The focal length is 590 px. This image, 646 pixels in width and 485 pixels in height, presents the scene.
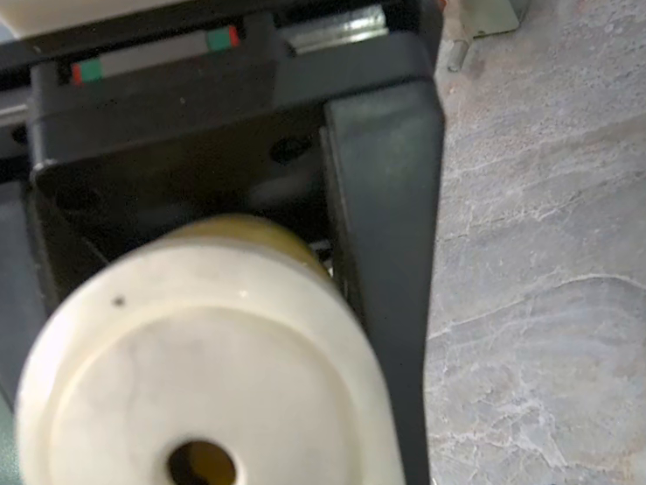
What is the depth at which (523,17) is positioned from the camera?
0.448 m

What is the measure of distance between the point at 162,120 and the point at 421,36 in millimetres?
48

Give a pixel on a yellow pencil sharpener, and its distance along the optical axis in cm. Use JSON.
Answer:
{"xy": [211, 457], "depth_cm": 6.8}

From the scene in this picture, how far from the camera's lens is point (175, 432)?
64 millimetres

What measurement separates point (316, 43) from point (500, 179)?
0.308m

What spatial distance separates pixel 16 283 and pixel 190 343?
1.84 inches

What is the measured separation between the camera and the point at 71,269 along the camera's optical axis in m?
0.102

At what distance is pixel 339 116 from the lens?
3.89 inches

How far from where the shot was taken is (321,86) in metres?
0.101

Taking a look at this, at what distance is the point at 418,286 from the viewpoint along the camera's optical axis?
0.316 ft

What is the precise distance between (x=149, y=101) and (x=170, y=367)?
5.3cm

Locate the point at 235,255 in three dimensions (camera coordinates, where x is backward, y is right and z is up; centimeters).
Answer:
(-6.6, -1.0, -0.2)

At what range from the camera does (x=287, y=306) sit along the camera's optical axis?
0.213ft

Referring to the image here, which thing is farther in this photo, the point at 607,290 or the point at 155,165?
the point at 607,290

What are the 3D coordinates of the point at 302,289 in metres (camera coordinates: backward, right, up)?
(-0.067, -0.002, -0.005)

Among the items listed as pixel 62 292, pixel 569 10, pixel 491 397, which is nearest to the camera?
pixel 62 292

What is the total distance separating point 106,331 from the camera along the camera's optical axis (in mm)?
63

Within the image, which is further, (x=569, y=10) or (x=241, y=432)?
(x=569, y=10)
